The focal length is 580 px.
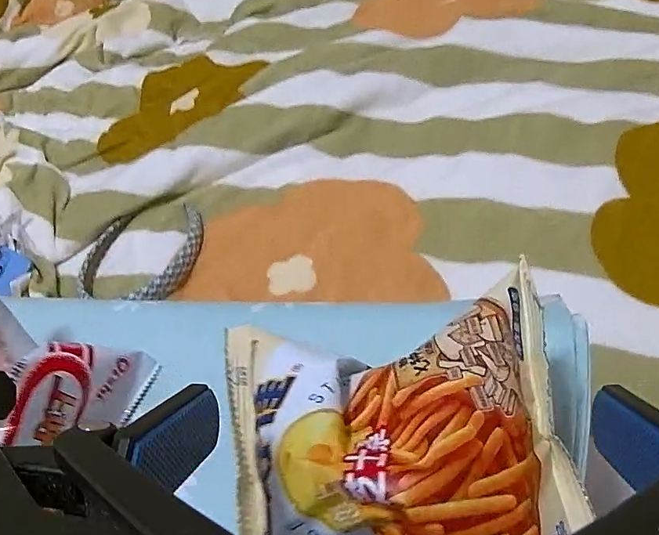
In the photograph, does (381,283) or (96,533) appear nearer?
(96,533)

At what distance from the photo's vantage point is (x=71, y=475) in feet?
0.266

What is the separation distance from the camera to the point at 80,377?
0.237 metres

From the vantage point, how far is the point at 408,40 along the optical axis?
71.1 cm

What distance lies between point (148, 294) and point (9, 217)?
0.270 meters

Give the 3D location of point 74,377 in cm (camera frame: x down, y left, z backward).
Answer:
(4.7, 11.2, -23.4)

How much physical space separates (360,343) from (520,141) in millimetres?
389

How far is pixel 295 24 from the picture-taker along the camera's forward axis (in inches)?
32.43

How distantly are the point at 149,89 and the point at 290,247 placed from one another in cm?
44.0

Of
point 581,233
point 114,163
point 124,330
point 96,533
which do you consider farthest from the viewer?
point 114,163

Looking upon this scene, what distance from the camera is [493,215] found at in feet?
1.676

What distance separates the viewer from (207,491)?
0.208 m

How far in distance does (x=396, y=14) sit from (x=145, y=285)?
19.72 inches

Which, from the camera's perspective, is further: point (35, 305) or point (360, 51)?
point (360, 51)

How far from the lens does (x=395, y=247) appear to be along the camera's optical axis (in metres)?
0.521

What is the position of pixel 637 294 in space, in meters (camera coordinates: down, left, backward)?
(0.023, -0.244, -0.419)

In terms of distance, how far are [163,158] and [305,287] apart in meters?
0.274

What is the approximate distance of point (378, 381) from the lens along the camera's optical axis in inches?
6.51

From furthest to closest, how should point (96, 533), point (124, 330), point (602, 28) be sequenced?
point (602, 28) → point (124, 330) → point (96, 533)

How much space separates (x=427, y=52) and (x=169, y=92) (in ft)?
1.218

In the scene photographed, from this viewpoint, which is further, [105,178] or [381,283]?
[105,178]

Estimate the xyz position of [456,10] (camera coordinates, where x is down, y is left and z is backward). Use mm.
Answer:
(-352, -167, -728)

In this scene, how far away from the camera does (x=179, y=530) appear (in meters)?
0.066
